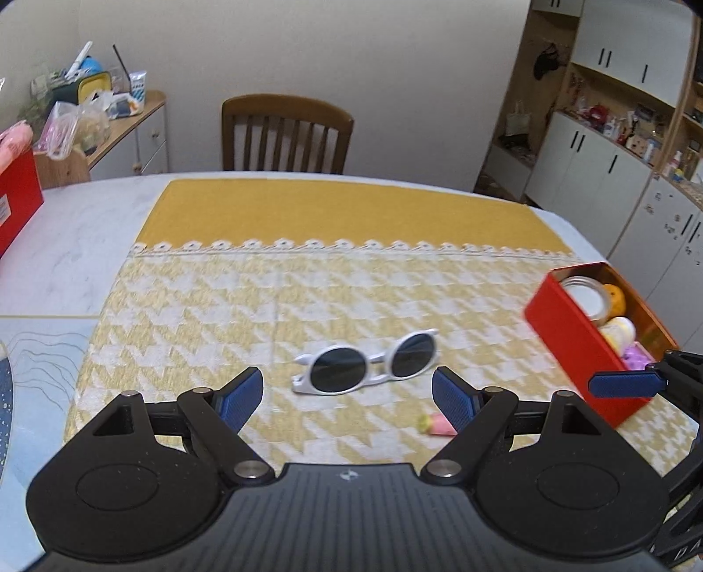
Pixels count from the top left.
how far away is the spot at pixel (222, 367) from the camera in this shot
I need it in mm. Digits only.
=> 240
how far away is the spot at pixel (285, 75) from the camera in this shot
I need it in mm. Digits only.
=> 912
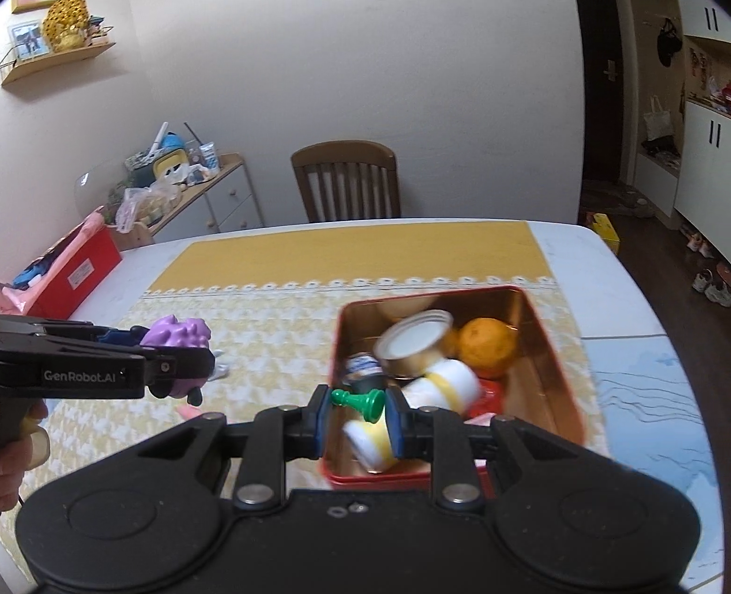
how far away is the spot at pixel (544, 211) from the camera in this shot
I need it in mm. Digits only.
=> 1211
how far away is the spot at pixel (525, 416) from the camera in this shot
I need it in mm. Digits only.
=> 271
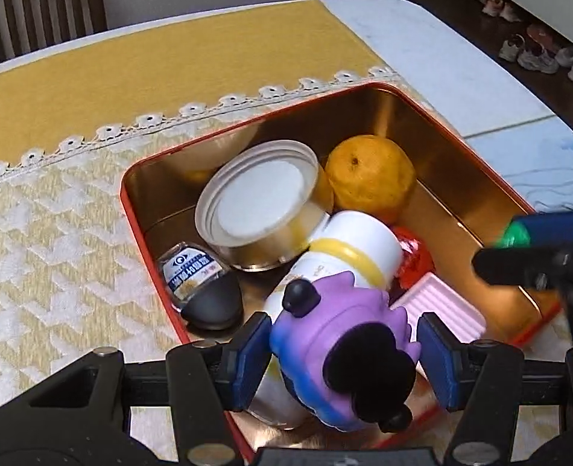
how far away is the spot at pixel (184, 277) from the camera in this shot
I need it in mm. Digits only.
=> 237
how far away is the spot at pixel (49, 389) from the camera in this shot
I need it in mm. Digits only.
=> 81
